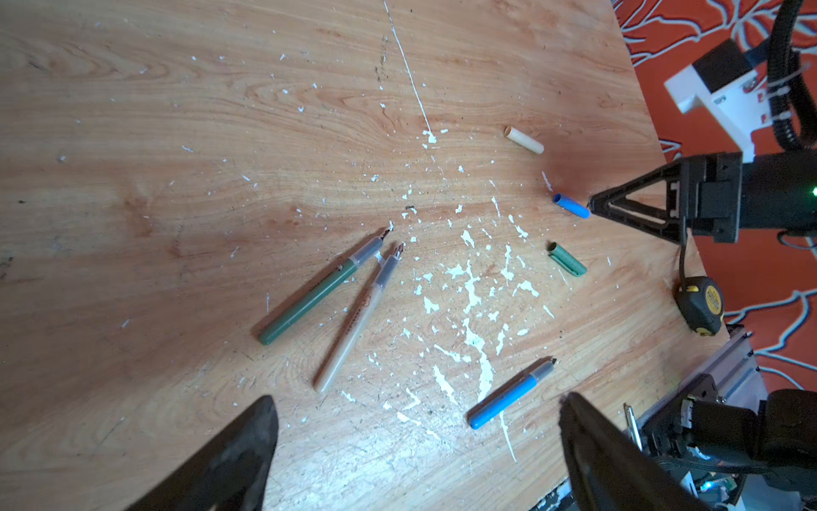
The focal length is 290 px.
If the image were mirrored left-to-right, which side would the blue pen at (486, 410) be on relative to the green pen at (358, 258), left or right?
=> Left
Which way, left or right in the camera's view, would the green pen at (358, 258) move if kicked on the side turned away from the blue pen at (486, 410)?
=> Right
